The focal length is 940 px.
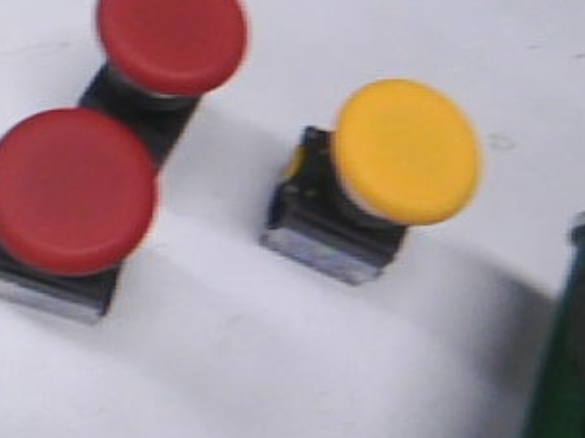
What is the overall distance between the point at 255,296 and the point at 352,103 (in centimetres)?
8.0

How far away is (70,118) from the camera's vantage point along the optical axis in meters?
0.213

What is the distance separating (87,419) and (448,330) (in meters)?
0.114

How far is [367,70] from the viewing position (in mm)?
325

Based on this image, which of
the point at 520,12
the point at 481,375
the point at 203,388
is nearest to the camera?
the point at 203,388

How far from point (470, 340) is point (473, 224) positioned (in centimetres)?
3.8

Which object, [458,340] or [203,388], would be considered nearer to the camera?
[203,388]

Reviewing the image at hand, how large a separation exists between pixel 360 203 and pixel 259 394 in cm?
7.7

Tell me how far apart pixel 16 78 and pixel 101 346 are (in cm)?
8.7

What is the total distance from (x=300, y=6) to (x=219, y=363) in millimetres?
126

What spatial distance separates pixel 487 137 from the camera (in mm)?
331

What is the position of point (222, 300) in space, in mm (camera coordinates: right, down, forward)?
(-21, 24, 288)

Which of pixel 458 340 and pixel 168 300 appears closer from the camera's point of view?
pixel 168 300

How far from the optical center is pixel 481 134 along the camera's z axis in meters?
0.331

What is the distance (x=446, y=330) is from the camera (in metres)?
0.306

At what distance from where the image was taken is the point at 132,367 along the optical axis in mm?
275

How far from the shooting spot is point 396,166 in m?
0.233

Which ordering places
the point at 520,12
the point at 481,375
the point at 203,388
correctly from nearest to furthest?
the point at 203,388 → the point at 481,375 → the point at 520,12

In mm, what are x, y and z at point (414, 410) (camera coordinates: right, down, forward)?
(36, 56, 295)

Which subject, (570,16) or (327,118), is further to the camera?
(570,16)

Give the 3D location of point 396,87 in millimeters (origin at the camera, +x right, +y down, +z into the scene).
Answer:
(27, -33, 240)

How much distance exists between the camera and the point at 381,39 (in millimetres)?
331

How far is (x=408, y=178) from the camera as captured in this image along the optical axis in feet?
0.764
